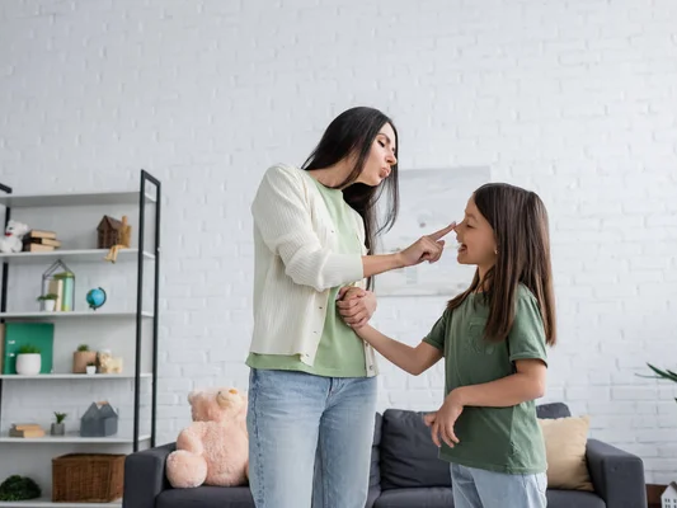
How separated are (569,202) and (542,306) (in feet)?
7.59

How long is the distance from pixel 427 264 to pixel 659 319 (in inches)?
46.5

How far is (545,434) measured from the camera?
2964 mm

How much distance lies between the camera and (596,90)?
3732 millimetres

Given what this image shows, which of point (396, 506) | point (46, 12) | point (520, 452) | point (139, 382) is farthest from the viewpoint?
point (46, 12)

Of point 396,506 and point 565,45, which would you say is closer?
point 396,506

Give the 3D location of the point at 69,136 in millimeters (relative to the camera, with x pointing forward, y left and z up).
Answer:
(4033, 1560, 681)

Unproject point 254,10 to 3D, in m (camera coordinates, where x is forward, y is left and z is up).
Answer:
(3.99, 0.48, 1.39)

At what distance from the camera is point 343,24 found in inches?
154

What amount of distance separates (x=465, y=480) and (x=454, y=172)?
7.93 ft

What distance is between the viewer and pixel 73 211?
3.96m

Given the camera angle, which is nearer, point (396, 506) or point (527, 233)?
point (527, 233)

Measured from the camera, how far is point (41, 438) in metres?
3.52

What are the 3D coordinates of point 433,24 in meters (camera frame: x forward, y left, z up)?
(3.85, -0.52, 1.26)

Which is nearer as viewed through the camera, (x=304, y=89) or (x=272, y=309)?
(x=272, y=309)

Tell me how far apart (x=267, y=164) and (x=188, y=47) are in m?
0.85

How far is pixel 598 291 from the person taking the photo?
3584 mm

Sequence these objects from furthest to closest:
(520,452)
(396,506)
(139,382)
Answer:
1. (139,382)
2. (396,506)
3. (520,452)

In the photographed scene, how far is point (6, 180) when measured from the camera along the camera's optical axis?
4.03 meters

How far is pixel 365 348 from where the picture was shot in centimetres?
158

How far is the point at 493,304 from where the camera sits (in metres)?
1.47

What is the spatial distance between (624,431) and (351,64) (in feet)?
7.80

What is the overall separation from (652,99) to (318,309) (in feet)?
9.63
